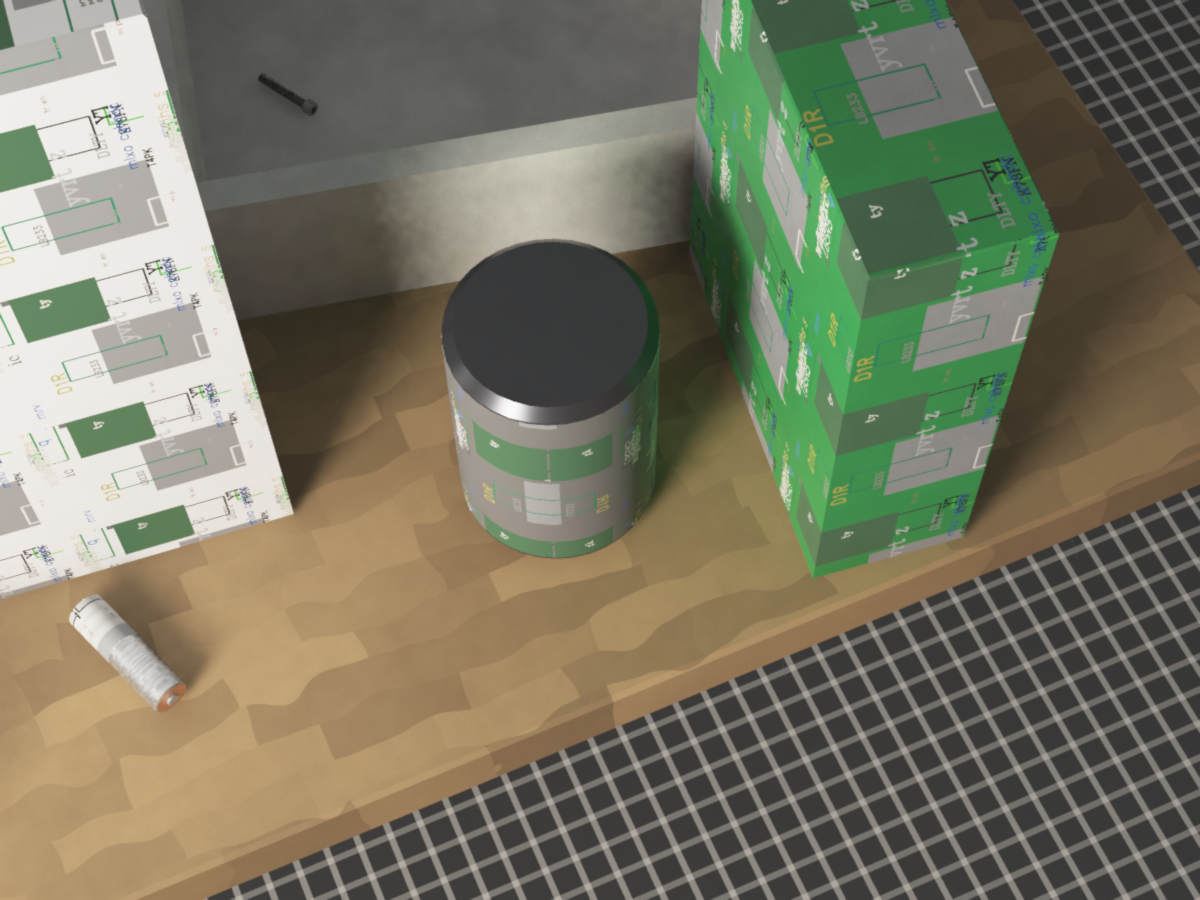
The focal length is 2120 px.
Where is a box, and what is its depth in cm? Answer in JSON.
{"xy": [863, 260], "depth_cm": 61.8}
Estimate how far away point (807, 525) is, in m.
0.776
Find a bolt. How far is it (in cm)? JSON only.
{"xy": [290, 95], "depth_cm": 89.4}
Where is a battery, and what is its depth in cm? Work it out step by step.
Pixel: (128, 653)
Endpoints: (79, 603), (176, 703)
Size in the image = sqrt((176 - 79)^2 + (703 - 603)^2) = 139 px
True size ≈ 5.3 cm
Depth = focal length * true size / size in the image = 2120 * 5.3 / 139 = 80.8 cm
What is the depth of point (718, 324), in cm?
84.0
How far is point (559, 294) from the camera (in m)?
0.722
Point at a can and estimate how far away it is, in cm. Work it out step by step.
Pixel: (553, 395)
Endpoints: (449, 399), (657, 399)
Size in the image = 657 - 449 = 208 px
True size ≈ 7.2 cm
Depth = focal length * true size / size in the image = 2120 * 7.2 / 208 = 73.4 cm
